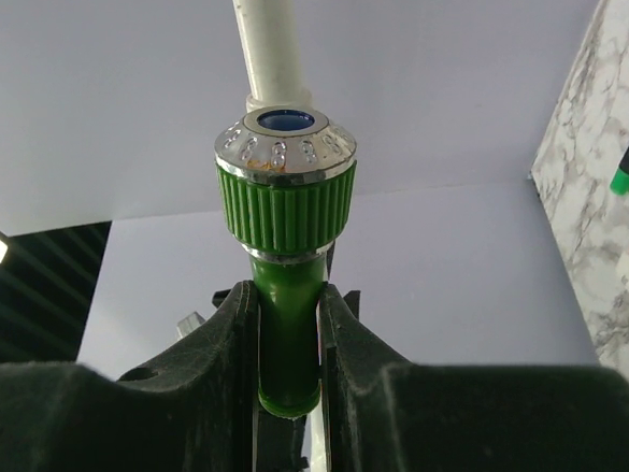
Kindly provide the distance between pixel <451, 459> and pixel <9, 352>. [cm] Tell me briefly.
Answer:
271.2 cm
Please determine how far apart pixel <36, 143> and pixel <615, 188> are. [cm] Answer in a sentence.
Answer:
I'd say 92.4 cm.
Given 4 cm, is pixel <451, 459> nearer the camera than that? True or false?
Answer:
true
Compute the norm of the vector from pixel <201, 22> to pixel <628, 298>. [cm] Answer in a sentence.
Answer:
My estimate is 68.0 cm.
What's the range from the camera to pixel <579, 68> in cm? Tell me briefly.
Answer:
Approximately 63.2 cm.
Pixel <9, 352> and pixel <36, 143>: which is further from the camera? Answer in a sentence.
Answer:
The more distant is pixel <9, 352>.
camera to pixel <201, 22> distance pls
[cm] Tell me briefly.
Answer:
57.8 cm.
